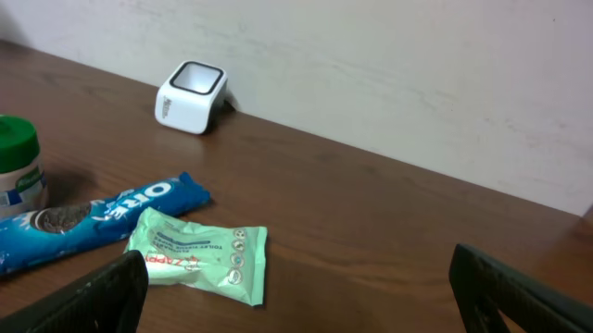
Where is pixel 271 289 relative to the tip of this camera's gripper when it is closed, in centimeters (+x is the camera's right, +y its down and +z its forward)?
(-2.1, 8.3, 19.1)

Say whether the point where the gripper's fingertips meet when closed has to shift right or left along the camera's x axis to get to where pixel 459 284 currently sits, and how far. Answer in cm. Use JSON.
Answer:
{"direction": "right", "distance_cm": 5.0}

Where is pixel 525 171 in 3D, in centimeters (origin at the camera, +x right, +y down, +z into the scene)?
(45.5, 1.2, 58.4)

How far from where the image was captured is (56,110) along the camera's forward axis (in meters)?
0.457

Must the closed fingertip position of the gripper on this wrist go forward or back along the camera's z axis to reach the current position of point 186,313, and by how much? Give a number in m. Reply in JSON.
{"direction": "forward", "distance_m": 0.151}

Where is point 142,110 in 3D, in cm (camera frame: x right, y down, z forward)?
(-26.6, -9.6, 52.6)

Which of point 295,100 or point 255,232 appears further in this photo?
point 295,100

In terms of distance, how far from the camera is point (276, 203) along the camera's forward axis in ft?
1.308

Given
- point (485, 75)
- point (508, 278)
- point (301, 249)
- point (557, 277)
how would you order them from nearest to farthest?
point (508, 278) < point (301, 249) < point (557, 277) < point (485, 75)

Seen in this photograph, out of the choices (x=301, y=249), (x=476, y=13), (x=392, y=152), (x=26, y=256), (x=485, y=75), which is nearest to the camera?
(x=26, y=256)

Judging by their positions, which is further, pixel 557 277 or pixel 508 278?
pixel 557 277

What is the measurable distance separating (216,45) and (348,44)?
24.9cm

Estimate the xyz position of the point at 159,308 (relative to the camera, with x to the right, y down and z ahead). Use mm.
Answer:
(-109, 117, 243)

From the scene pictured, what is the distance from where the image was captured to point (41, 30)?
619mm

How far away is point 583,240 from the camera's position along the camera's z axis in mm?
519

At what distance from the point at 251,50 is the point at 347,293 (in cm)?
45.5

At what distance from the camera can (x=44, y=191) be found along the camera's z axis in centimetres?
28.6

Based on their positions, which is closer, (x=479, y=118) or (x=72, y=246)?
(x=72, y=246)

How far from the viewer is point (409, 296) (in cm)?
32.0

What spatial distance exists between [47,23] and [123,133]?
38.3cm

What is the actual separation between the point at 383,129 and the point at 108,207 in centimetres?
48.1

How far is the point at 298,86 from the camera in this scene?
0.581 m

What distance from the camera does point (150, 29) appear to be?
579 millimetres

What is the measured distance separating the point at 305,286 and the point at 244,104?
419 millimetres

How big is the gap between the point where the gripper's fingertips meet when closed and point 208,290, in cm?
19.5

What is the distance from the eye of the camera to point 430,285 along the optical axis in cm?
34.1

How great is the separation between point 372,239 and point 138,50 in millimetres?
571
